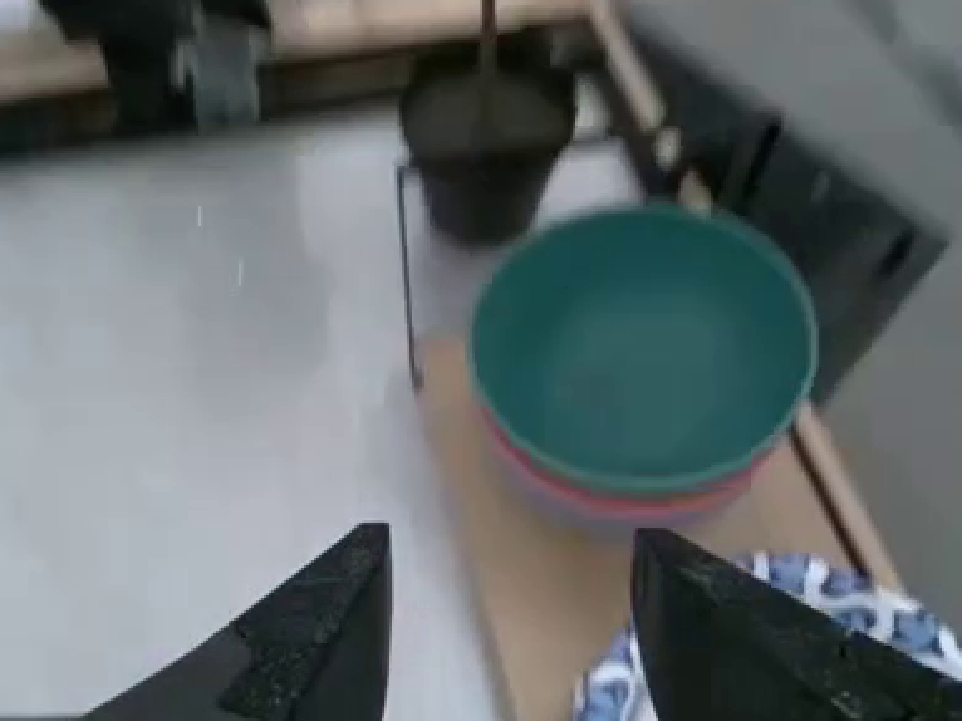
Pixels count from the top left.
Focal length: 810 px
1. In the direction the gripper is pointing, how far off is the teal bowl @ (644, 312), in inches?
13.0 inches
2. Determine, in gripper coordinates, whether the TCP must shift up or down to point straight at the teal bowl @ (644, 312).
down
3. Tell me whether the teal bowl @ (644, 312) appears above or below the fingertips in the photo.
above
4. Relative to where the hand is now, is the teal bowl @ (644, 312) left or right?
right
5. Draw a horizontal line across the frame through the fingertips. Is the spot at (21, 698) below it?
yes
